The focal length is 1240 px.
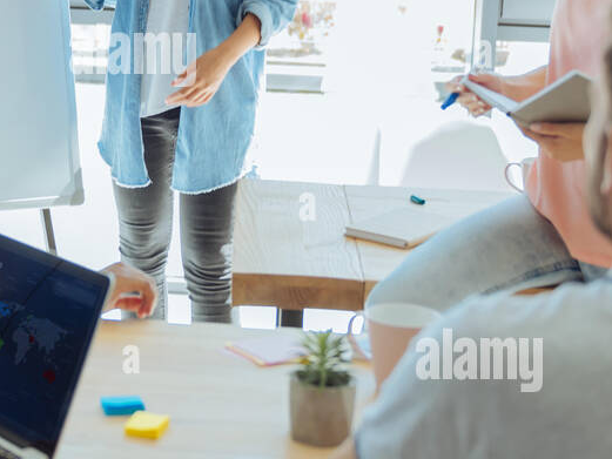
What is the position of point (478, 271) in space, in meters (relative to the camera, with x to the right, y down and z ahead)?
(0.26, 0.06, 1.93)

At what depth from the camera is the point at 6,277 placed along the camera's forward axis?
1396 millimetres

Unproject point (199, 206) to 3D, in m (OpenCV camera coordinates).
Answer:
(-0.26, -0.06, 3.02)

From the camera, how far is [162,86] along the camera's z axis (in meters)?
2.91

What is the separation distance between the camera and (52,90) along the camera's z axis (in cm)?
303

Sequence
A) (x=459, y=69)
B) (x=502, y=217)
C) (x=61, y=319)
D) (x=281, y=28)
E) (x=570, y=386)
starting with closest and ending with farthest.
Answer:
(x=570, y=386) < (x=61, y=319) < (x=502, y=217) < (x=281, y=28) < (x=459, y=69)

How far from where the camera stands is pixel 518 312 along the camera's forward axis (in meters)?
1.02

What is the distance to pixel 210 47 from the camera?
9.54 feet

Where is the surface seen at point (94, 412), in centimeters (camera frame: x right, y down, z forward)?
(-25, 22, 146)

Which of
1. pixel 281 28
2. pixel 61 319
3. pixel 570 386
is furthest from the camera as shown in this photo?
pixel 281 28

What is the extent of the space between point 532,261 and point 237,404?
0.64 meters

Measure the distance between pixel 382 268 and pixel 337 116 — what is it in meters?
1.83

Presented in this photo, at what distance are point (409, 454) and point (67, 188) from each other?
7.21 feet

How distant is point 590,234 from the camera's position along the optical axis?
6.31 ft

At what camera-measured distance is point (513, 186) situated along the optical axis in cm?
333

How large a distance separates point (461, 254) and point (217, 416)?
0.61 m

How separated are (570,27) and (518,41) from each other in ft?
6.19

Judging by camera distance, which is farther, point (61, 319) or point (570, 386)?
point (61, 319)

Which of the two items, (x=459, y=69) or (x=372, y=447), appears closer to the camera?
(x=372, y=447)

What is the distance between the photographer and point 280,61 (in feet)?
12.9

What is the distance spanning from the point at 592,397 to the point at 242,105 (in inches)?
81.0

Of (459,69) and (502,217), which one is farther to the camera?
(459,69)

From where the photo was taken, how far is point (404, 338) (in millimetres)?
1417
